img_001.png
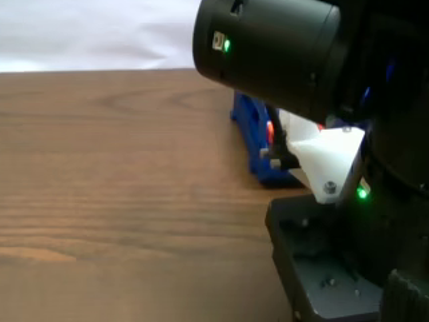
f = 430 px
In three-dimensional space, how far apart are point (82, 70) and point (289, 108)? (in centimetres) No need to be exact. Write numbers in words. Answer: fifty centimetres
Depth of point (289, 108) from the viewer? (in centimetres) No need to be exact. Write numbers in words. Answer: sixteen centimetres
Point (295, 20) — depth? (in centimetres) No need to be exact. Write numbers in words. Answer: fifteen centimetres
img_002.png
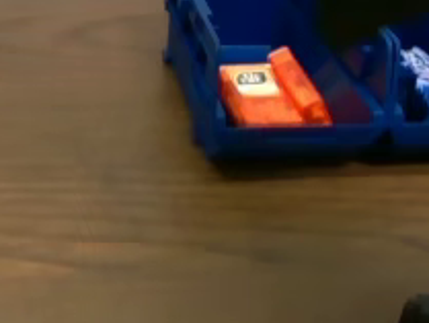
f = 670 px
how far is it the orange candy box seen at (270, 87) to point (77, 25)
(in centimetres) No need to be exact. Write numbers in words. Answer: nineteen centimetres
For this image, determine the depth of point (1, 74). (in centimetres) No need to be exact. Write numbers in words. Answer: forty-six centimetres
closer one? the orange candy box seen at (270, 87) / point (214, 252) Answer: point (214, 252)
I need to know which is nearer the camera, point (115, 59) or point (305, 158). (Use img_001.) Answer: point (305, 158)
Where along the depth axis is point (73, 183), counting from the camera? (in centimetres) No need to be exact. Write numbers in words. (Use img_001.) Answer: thirty-nine centimetres
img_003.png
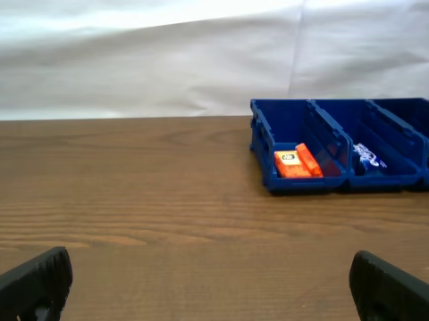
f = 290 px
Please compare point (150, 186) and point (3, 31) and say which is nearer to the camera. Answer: point (150, 186)
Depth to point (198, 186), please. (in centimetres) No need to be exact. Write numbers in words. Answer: forty-one centimetres
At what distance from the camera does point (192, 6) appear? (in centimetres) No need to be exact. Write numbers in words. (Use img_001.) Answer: fifty-six centimetres
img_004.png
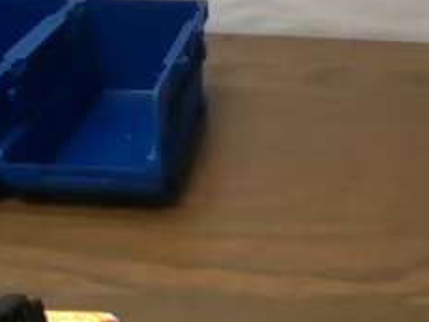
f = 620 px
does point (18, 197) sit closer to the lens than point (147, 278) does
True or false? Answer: false
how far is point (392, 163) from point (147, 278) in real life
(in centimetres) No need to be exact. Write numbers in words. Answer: eighteen centimetres
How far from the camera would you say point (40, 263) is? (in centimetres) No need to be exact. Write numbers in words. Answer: thirty-six centimetres
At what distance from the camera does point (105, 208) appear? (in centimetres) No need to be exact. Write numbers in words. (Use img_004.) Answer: forty centimetres
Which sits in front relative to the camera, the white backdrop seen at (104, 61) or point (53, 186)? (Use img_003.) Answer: point (53, 186)
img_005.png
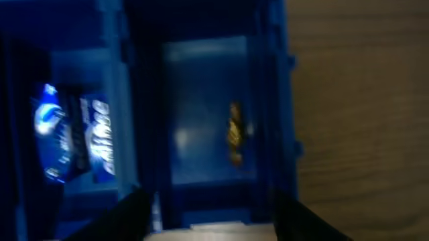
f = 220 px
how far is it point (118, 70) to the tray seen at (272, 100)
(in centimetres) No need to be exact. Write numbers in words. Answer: nine centimetres
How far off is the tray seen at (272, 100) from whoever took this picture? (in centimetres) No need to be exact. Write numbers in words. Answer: fourteen centimetres
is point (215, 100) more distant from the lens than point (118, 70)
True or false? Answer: true
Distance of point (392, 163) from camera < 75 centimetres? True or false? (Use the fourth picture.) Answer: true
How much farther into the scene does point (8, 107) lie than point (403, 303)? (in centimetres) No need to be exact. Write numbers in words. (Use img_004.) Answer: seven centimetres
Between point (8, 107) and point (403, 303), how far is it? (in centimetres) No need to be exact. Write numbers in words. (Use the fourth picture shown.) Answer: twenty-five centimetres
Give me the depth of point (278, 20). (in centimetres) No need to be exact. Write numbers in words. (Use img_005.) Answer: thirteen centimetres
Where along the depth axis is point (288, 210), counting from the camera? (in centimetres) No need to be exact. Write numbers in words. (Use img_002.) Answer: thirty-nine centimetres
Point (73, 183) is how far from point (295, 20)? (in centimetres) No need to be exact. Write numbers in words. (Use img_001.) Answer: thirty centimetres
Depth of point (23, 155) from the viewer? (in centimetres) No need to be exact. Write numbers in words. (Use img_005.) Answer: sixteen centimetres
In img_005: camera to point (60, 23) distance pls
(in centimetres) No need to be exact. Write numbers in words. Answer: sixteen centimetres
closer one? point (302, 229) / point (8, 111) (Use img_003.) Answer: point (302, 229)
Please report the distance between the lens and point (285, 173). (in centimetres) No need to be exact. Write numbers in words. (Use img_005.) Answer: thirteen centimetres
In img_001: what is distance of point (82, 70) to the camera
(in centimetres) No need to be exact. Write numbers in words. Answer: sixty centimetres
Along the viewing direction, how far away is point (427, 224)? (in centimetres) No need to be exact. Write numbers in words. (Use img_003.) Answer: thirty-five centimetres
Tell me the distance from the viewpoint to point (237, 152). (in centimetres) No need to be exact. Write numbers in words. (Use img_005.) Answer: twenty centimetres
